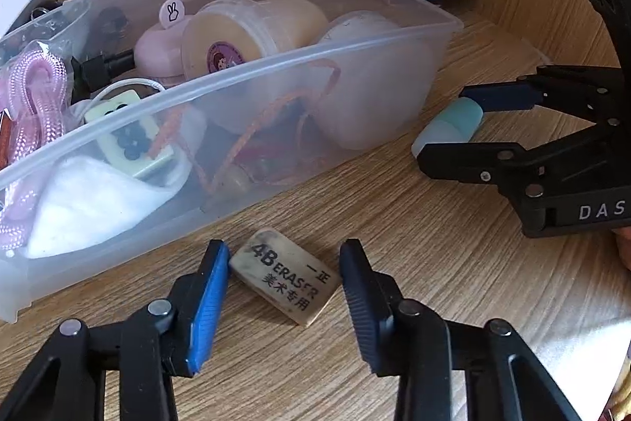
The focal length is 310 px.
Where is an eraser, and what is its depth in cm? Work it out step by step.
Location: (283, 280)
Edge pixels: (265, 299), (303, 248)
Size in pixels = √((303 − 265)² + (299 − 248)²) = 64 px
Actual size ≈ 2.4 cm
Depth = focal length × actual size / size in pixels = 310 × 2.4 / 64 = 11.6 cm
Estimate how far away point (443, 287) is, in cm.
11.7
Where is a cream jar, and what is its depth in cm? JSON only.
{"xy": [246, 34], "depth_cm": 12.1}
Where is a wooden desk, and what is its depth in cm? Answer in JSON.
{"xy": [387, 166], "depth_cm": 16.0}
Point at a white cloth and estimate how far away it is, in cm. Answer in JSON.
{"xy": [82, 207], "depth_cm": 9.0}
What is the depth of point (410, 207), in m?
0.143
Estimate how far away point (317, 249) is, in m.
0.131
